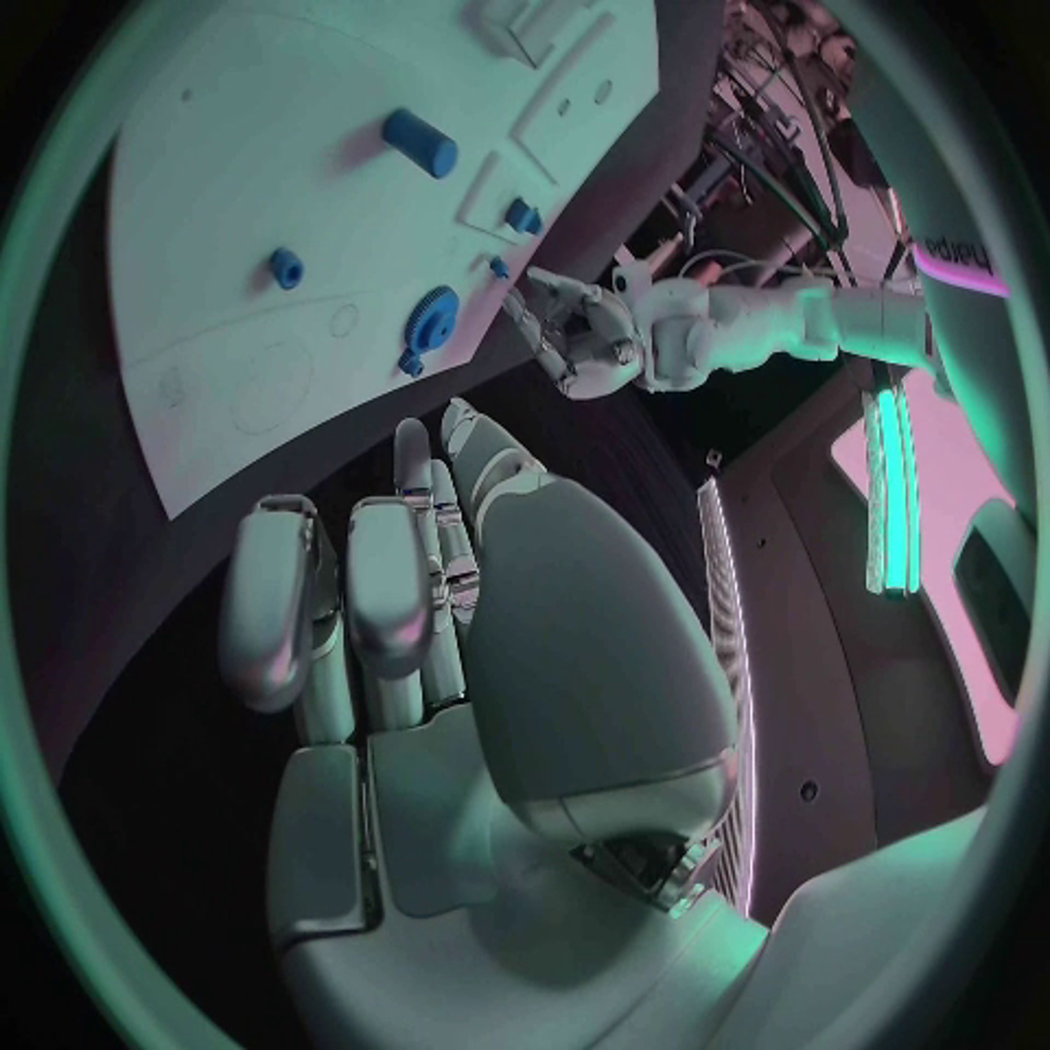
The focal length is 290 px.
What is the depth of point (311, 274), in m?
0.116
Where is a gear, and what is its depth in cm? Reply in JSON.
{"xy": [432, 327], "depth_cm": 23.7}
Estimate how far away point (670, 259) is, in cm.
123.3
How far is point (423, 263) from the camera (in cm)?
18.7
